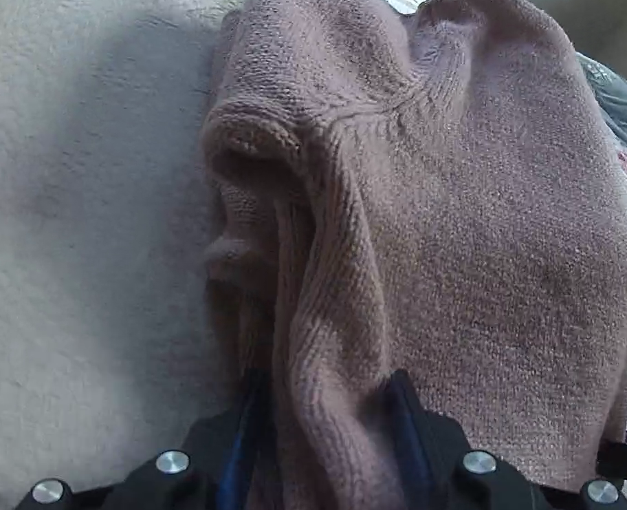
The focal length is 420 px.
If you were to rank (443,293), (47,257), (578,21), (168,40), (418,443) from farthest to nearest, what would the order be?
(578,21)
(168,40)
(443,293)
(47,257)
(418,443)

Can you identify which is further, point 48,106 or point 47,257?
point 48,106

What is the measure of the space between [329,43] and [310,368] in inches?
4.39

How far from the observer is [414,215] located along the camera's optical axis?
0.128 metres

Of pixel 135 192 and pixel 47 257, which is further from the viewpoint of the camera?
pixel 135 192

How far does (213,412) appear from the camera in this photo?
0.106 meters

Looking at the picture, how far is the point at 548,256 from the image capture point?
5.26 inches

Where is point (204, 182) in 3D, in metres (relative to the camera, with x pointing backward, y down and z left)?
(-0.149, -0.027, 0.040)

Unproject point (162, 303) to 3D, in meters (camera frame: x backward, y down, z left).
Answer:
(-0.116, 0.013, 0.044)

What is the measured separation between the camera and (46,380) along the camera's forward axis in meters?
0.087

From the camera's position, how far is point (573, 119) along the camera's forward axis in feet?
0.541

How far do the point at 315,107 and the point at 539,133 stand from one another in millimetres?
113

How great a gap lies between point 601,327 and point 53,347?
7.23 inches

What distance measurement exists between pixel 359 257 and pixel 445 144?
2.74 inches

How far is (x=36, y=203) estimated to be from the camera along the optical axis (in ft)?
0.361

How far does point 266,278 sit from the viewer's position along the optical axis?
0.124m

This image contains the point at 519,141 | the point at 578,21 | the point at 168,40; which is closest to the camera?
the point at 519,141

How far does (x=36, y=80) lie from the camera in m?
0.131

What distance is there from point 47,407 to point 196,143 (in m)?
0.110

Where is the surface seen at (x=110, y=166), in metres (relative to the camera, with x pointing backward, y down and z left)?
(-0.131, -0.031, 0.070)

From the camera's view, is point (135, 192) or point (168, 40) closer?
point (135, 192)

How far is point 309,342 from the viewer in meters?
0.100

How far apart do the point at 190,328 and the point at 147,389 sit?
0.023 m
